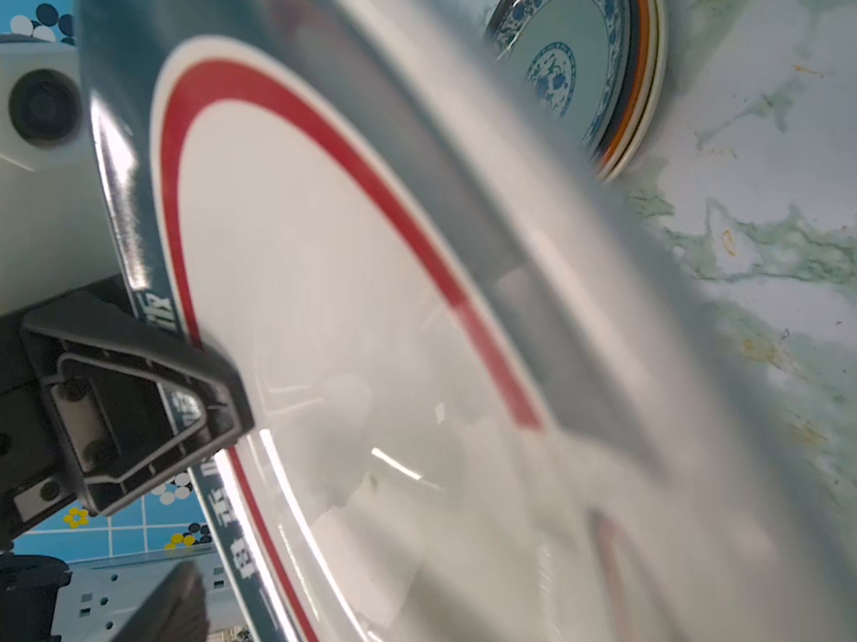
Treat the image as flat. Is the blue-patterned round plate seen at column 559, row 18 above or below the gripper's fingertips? above
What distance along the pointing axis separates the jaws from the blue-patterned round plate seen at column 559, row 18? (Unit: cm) about 28.1 cm
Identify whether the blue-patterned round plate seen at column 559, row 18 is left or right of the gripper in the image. right
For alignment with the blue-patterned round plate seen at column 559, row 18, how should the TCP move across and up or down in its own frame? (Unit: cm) 11.0 cm to the right / 8.1 cm up
